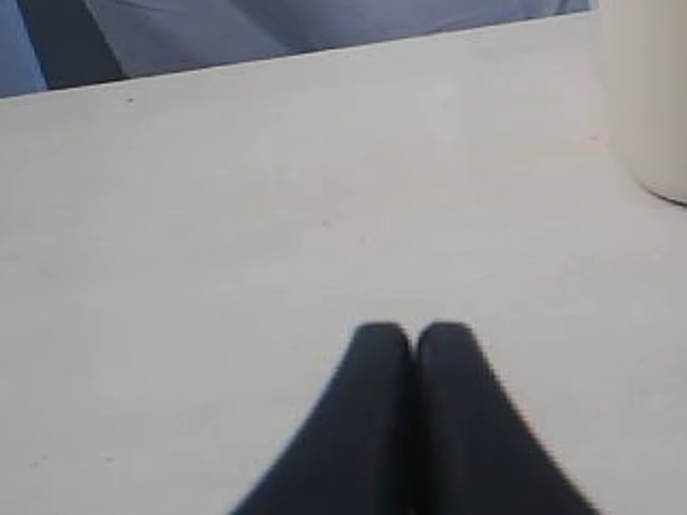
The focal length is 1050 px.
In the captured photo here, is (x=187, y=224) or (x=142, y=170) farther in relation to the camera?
(x=142, y=170)

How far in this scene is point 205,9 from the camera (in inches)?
37.41

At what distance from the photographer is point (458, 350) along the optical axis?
0.361ft

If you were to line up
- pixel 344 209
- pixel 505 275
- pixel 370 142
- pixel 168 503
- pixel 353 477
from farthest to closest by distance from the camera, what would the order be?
pixel 370 142
pixel 344 209
pixel 505 275
pixel 168 503
pixel 353 477

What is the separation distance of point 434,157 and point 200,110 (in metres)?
0.172

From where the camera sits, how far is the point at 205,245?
0.526 meters

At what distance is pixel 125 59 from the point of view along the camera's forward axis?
1014 millimetres

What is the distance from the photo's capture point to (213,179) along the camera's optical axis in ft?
1.899

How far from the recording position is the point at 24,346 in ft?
1.592

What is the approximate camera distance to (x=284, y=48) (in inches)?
37.40

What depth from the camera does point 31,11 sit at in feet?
3.341

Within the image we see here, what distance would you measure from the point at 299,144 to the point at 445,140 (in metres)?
0.084

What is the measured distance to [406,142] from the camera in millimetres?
575

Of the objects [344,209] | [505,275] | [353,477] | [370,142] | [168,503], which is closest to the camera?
[353,477]

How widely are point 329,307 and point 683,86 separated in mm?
179

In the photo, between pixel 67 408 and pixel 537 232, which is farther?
pixel 537 232

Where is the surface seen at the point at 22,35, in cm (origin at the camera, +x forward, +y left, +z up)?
(105.4, 31.8, 22.1)

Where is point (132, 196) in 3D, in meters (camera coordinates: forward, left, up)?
(0.579, 0.114, 0.034)

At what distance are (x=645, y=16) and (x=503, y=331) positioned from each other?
0.144 m

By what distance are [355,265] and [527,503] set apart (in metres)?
0.408

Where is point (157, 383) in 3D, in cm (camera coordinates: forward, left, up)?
(44.8, 7.5, -5.0)

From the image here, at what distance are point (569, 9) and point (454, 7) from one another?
94 mm

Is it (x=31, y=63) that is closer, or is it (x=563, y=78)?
(x=563, y=78)
